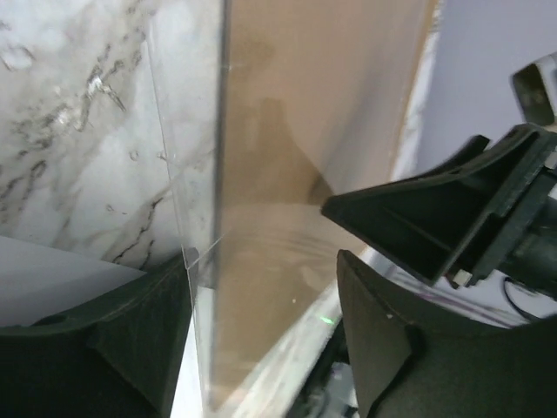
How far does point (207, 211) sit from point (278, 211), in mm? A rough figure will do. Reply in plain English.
Roughly 63 millimeters.
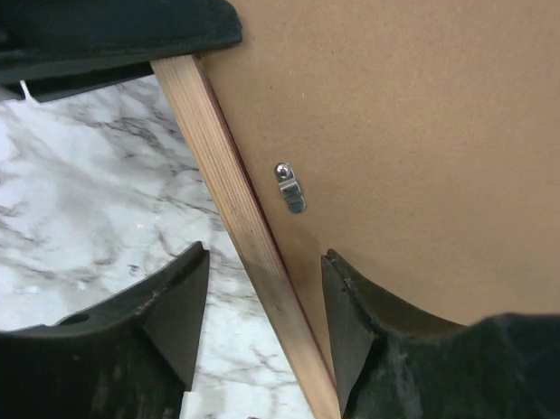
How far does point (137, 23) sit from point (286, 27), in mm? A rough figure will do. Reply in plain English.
Roughly 50 millimeters.
